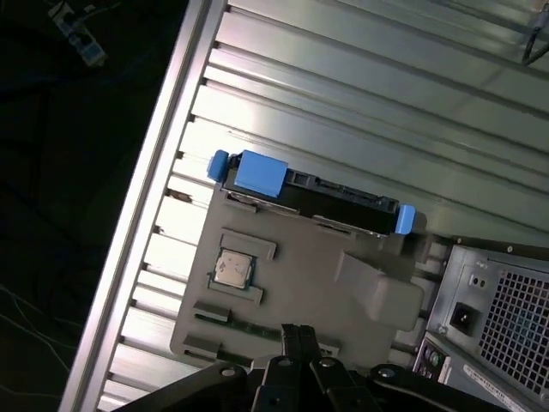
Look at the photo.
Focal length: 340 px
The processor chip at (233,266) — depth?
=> Its depth is about 33.2 centimetres.
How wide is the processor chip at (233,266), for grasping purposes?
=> Something like 3.4 centimetres.
